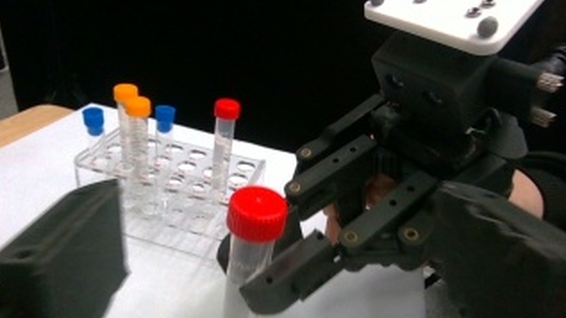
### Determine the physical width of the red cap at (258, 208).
2.0 cm.

